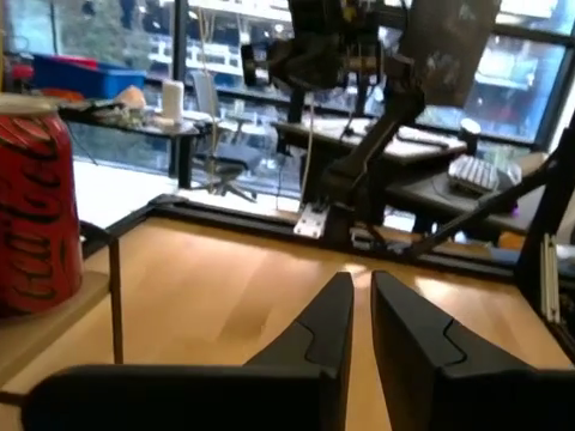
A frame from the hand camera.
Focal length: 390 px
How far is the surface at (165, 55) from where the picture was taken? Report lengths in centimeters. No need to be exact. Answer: 329
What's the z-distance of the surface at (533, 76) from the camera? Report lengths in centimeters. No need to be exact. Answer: 312
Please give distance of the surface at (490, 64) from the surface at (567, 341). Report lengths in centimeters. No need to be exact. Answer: 329
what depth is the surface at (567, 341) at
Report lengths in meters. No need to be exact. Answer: 0.53
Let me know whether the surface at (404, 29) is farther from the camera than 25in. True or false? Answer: true
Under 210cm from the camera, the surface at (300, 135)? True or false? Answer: true
